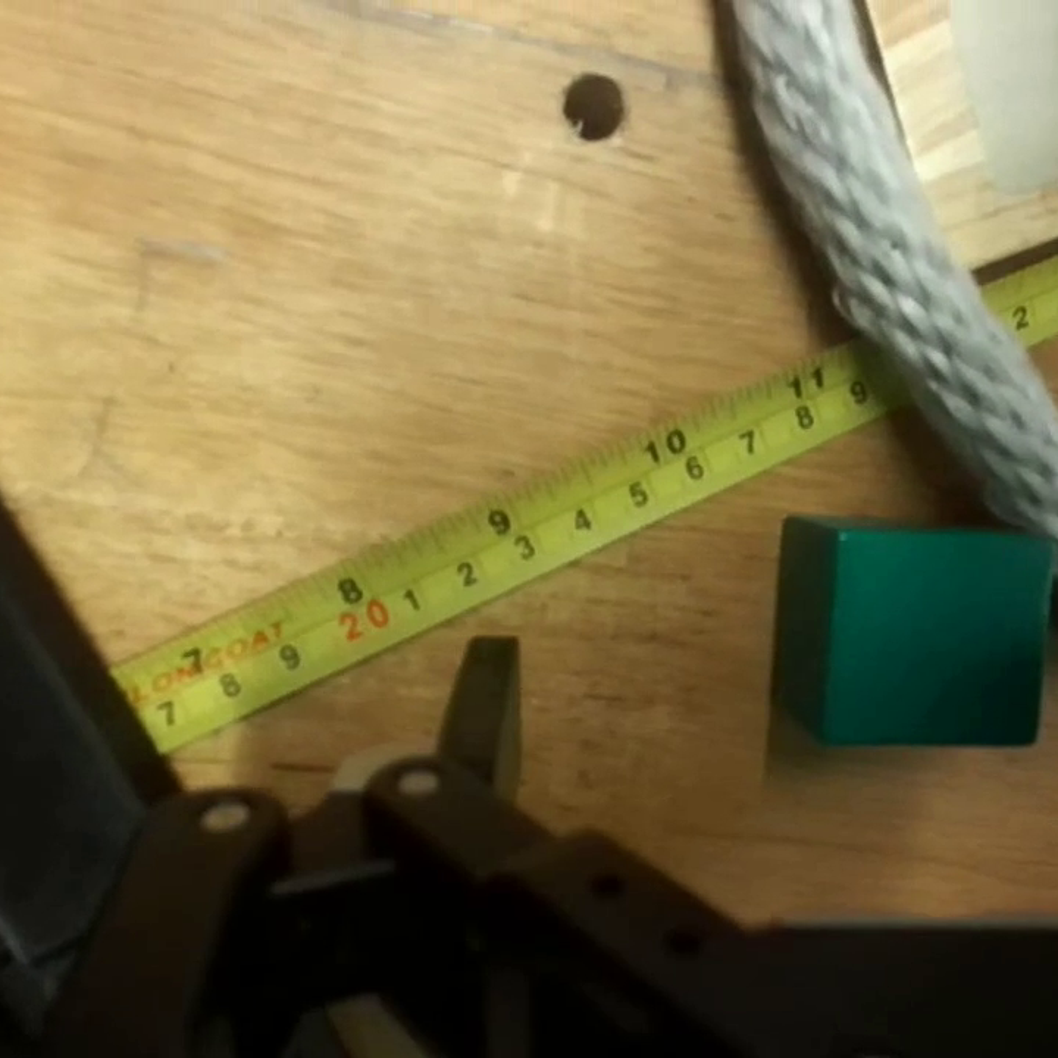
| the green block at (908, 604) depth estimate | 15.4 centimetres. |
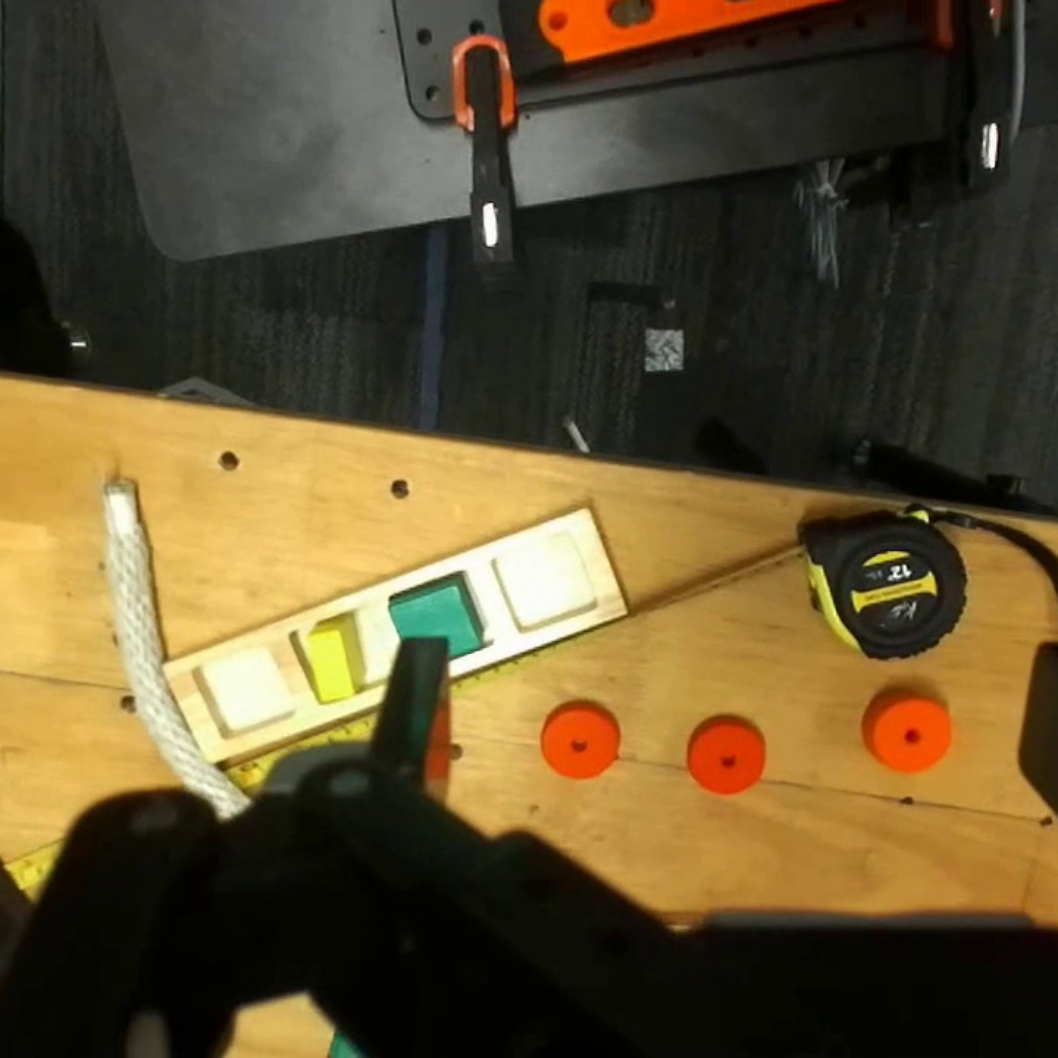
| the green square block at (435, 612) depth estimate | 48.4 centimetres. |
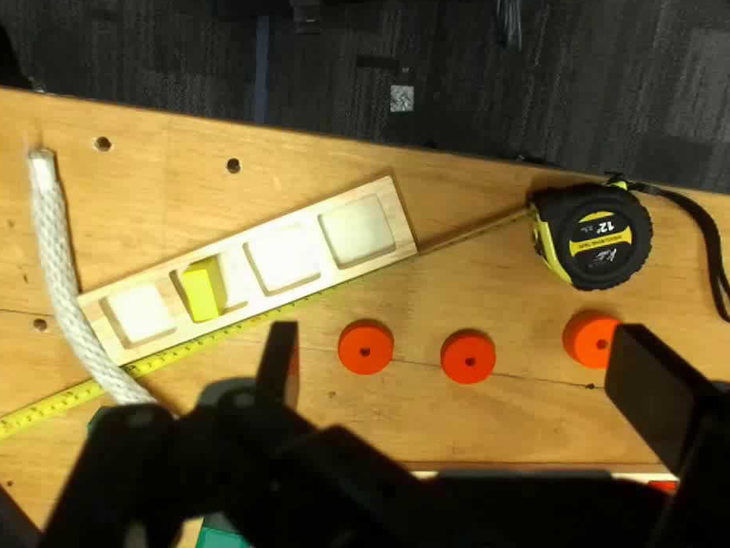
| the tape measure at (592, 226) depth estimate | 33.5 centimetres. |
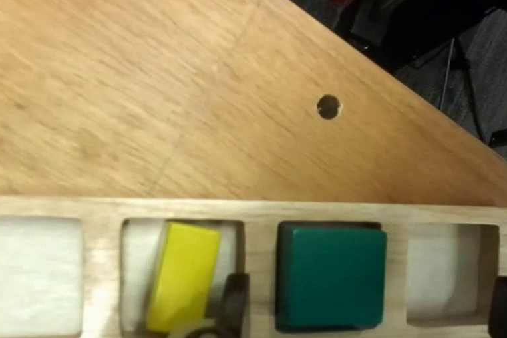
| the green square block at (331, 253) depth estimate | 15.9 centimetres. |
